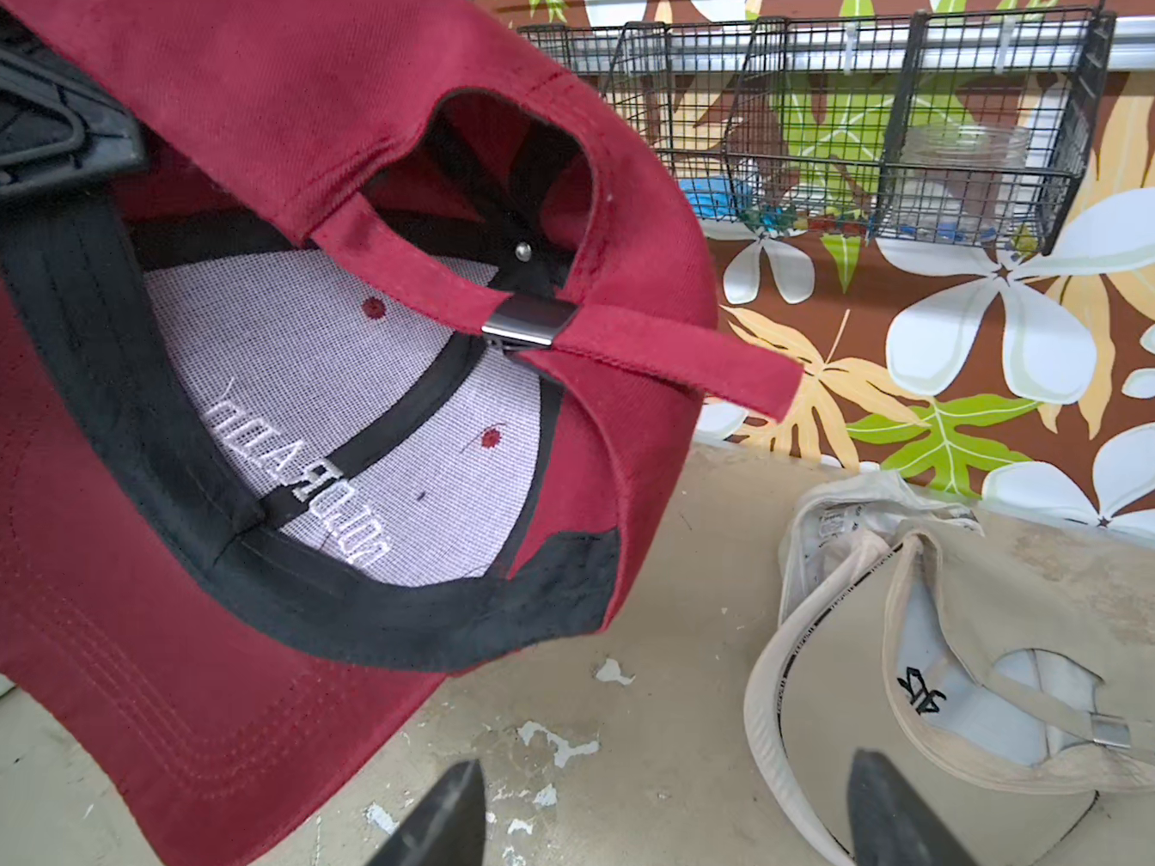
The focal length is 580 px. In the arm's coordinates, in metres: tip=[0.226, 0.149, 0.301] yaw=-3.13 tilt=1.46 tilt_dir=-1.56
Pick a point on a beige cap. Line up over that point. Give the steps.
Beige cap: pixel (1004, 642)
Where the gripper would land: below the picture
Gap right in the picture ≈ 0.233 m
Gap up in the picture ≈ 0.232 m
Picture right, in the arm's axes = (cos(yaw), sin(yaw)) = (cos(-3.13), sin(-3.13)) = (-1.000, -0.012)
Picture up, in the arm's axes = (-sin(yaw), cos(yaw)) = (0.012, -1.000)
Move = gap right × picture right + gap up × picture up = 0.233 × (-1.000, -0.012) + 0.232 × (0.012, -1.000) = (-0.230, -0.235) m
Target = tip + move = (0.226, 0.149) + (-0.230, -0.235) = (-0.004, -0.086) m
Length of the move = √((-0.230)² + (-0.235)²) = 0.329 m
Lined up before the move (within 0.02 m)? 0.329 ≥ 0.02, so no
